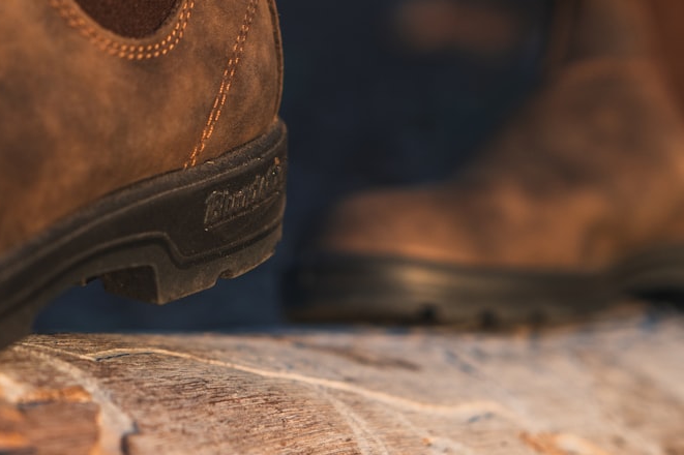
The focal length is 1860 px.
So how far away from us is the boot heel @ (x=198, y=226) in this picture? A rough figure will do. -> 682mm.
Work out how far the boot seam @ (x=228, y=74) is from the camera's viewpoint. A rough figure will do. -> The depth is 694mm.
